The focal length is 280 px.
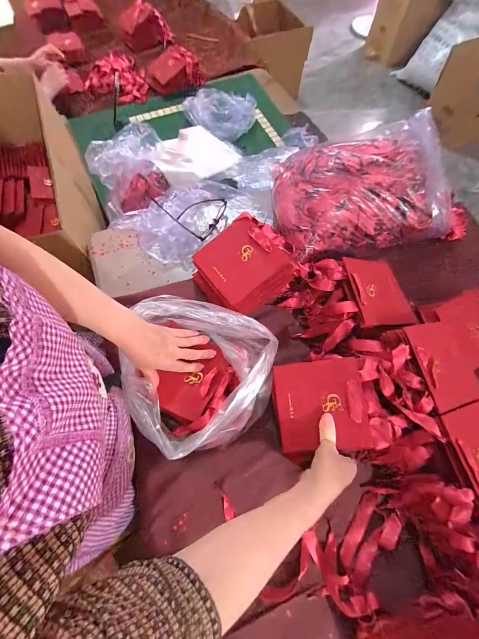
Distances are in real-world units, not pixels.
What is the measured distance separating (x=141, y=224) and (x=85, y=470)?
22.78 inches

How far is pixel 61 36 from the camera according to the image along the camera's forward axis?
1448 mm

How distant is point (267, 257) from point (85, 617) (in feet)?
1.648

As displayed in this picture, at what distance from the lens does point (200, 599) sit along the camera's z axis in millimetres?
261

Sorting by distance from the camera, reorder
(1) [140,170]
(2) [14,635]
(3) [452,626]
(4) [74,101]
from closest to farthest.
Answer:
(2) [14,635], (3) [452,626], (1) [140,170], (4) [74,101]

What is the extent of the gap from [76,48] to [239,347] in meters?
1.938

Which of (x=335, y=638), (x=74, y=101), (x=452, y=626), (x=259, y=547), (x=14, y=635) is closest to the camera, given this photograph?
(x=14, y=635)

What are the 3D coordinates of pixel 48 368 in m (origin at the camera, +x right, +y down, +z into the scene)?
(-0.155, 0.040, 0.229)

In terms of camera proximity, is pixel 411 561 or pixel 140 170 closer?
pixel 411 561

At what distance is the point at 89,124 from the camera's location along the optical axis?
1.429 metres

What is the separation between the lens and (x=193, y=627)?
24.4 cm

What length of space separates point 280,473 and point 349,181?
56.4 centimetres

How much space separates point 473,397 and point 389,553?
301 millimetres

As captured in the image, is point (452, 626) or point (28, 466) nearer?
point (28, 466)

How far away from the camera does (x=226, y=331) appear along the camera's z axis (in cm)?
49.6

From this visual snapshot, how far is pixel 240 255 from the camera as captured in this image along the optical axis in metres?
0.559

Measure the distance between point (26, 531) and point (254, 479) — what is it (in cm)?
38.0

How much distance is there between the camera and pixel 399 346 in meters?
0.462

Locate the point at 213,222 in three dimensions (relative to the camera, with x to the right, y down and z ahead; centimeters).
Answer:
(-6.4, -23.8, 69.1)

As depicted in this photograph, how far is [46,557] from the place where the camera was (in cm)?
18.2

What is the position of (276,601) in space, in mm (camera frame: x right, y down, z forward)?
(56, 418, 419)

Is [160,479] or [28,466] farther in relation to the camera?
[160,479]

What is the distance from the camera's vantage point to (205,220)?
27.81 inches
